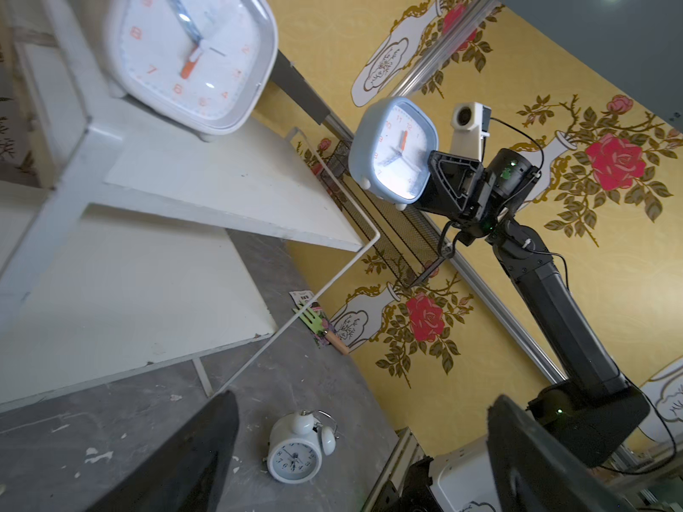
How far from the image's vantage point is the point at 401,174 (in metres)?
0.292

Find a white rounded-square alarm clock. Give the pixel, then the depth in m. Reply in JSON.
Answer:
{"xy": [194, 62], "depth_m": 0.178}

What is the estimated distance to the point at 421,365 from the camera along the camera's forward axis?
32.17 inches

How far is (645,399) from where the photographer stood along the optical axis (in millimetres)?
338

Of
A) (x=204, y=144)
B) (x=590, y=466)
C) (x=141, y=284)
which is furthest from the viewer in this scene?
(x=590, y=466)

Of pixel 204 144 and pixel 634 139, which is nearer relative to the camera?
pixel 204 144

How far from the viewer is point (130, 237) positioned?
333 millimetres

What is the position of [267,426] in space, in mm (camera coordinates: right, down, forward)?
(-124, 269, 499)

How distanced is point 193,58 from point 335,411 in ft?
2.104

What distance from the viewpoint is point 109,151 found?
10.6 cm

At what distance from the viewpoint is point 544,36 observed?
0.746m

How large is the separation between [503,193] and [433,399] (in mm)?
622

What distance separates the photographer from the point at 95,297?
0.265m

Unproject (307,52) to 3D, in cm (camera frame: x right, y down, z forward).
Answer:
(-7.3, -43.1, 63.8)

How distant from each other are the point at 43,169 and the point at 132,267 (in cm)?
22.9

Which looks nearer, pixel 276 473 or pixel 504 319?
pixel 276 473

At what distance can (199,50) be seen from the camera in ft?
0.574

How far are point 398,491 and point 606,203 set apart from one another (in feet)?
2.598
